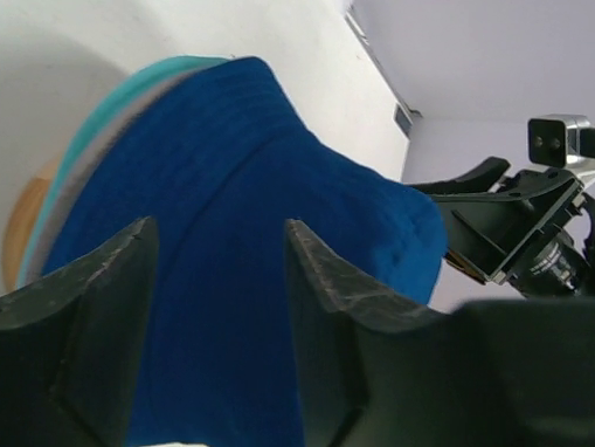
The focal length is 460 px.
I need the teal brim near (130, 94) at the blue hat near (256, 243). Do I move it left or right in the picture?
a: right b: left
a

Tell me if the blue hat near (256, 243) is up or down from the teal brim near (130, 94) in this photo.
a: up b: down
b

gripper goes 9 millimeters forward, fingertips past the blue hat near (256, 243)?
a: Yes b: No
b

